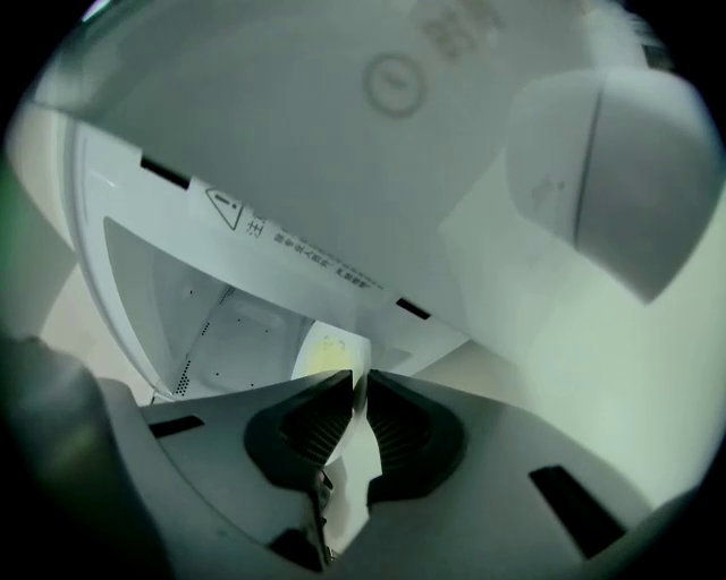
Given point column 357, row 440 and point column 321, row 299, return the one closer to the camera.
point column 321, row 299
Point column 445, row 342 is how far from the camera?
around 10.2 cm
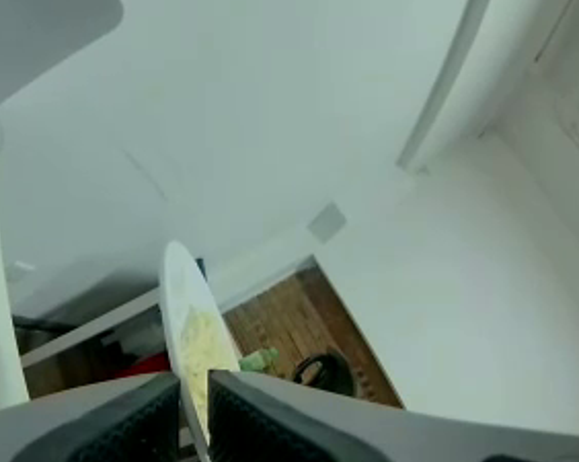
Given point column 360, row 146 and point column 389, row 389, return the one closer to the camera.
point column 360, row 146
Point column 432, row 306 is how far from the camera?
around 194.8 cm
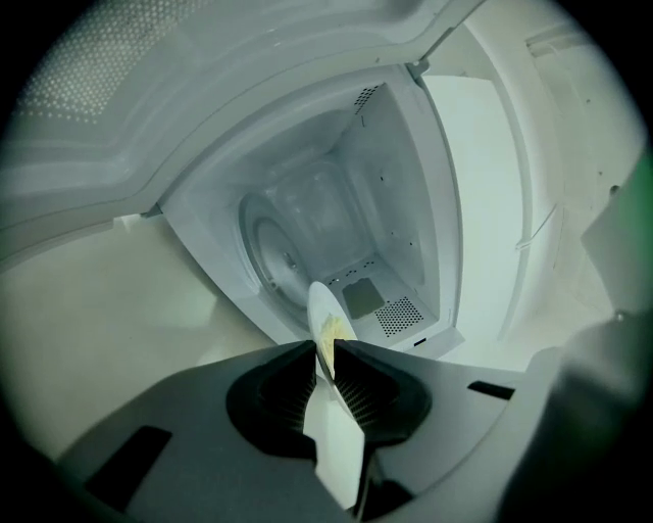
Given point column 297, row 231 and point column 239, row 360, return the one closer to the camera.
point column 239, row 360
Point column 337, row 264 is how far from the camera?
around 41.6 cm
